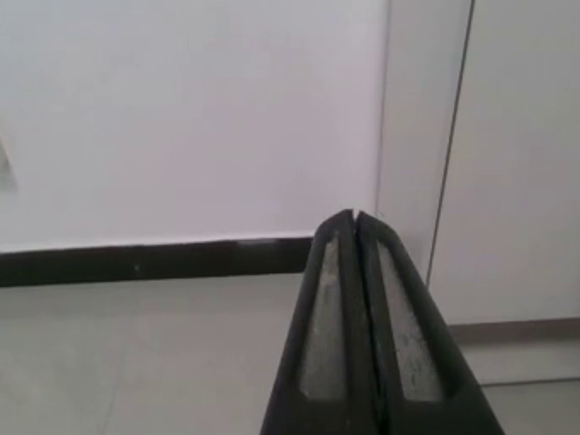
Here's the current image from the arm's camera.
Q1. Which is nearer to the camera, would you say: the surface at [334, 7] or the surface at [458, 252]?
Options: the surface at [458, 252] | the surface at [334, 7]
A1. the surface at [458, 252]

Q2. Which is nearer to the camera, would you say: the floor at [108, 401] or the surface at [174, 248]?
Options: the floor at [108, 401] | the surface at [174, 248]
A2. the floor at [108, 401]

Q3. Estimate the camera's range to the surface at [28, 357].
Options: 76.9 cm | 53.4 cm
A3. 76.9 cm

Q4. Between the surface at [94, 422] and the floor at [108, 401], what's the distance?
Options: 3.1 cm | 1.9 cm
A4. 3.1 cm

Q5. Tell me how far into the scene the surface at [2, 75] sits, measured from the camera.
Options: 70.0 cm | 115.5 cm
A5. 70.0 cm

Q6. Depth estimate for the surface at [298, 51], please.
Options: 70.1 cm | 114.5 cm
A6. 70.1 cm

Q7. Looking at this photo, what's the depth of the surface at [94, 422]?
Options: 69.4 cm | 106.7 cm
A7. 69.4 cm

